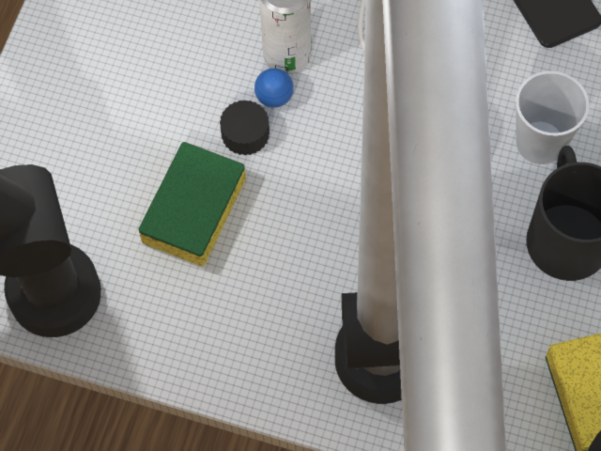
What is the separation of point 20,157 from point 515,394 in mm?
581

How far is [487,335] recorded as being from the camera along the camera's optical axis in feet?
2.632

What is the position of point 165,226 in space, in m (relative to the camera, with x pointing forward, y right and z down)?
(1.544, -0.139, 0.001)

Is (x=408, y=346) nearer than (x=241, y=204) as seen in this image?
Yes

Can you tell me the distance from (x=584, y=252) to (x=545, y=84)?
7.61 inches

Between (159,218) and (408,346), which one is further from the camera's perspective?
(159,218)

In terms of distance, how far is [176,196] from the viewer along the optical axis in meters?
1.557

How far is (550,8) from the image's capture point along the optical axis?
167.3 centimetres

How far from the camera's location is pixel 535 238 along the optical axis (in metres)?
1.520

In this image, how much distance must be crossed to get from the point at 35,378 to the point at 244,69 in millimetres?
942

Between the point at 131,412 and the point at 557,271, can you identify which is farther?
the point at 131,412

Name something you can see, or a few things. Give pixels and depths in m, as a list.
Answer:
- ball (273,87): 1.600 m
- cap (244,127): 1.596 m

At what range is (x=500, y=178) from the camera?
1.599 meters

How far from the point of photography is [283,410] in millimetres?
1499

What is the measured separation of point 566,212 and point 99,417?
1058 mm

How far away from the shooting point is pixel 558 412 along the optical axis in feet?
4.907

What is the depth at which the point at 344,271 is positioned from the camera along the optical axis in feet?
5.113

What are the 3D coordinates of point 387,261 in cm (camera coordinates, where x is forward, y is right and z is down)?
(126.5, 7.3, 3.0)
